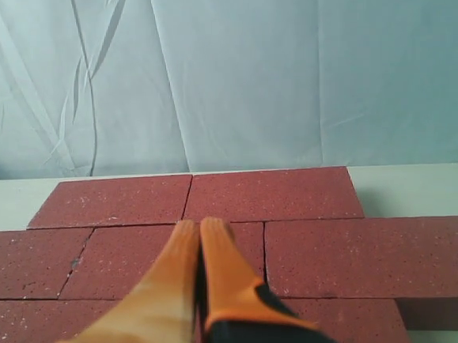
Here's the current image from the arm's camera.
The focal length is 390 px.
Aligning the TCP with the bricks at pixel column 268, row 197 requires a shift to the right.
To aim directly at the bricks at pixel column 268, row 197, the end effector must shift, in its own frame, down.
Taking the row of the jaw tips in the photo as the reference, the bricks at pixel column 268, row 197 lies above it.
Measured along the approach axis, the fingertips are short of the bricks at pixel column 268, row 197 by 39.2 cm.
